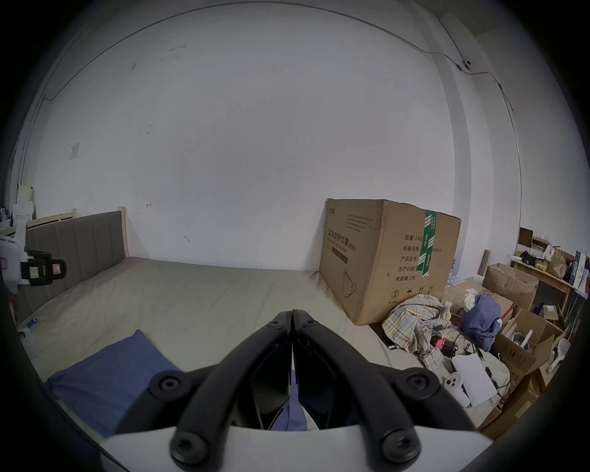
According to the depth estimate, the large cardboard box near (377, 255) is 566 millimeters from the camera.
